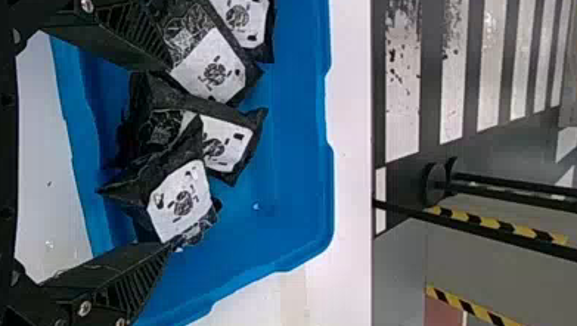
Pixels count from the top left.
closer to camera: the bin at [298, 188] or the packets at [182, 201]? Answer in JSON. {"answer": "packets"}
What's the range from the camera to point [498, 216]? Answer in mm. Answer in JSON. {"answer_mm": 2166}
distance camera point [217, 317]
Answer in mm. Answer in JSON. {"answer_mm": 373}
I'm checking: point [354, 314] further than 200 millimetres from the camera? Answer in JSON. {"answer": true}
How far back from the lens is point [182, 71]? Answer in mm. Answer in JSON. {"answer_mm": 259}
